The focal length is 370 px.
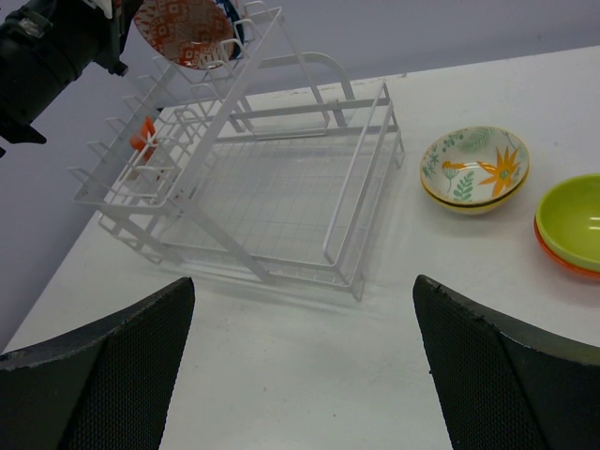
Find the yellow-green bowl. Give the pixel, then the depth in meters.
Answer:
(572, 220), 0.389 meters

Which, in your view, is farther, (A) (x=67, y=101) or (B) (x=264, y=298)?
(A) (x=67, y=101)

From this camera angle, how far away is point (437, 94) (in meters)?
0.617

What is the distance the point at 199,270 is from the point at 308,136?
11.41 inches

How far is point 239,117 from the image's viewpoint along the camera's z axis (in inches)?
25.11

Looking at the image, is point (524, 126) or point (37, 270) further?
point (37, 270)

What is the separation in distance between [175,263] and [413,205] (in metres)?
0.413

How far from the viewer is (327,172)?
0.617 m

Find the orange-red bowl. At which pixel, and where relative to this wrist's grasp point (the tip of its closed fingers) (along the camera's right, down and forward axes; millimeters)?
(561,262), offset (249, 12, 206)

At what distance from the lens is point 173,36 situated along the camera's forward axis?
17.77 inches

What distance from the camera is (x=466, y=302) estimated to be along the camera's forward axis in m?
0.111

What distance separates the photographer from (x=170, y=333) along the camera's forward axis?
121 millimetres

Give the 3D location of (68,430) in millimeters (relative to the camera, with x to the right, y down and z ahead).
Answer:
(-46, 39, 71)

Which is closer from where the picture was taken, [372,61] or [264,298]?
[264,298]

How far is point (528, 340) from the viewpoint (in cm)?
8.1

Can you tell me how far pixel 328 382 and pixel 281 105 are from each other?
574 millimetres

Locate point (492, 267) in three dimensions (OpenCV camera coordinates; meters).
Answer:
(0.217, 0.043, 0.430)

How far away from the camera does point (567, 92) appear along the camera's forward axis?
518 millimetres

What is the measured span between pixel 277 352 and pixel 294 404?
71mm
